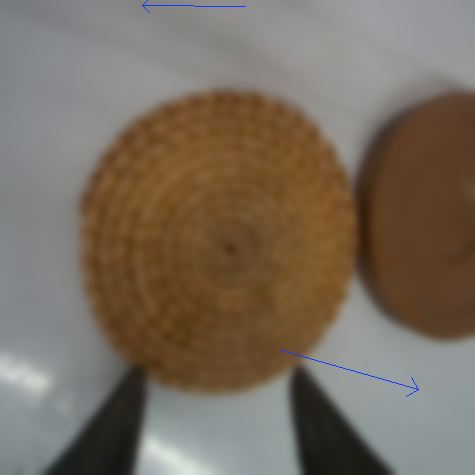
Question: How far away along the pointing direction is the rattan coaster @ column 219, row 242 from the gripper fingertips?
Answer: 2.4 centimeters

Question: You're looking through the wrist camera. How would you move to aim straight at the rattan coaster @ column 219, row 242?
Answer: right 0.1 centimeters / up 4.0 centimeters

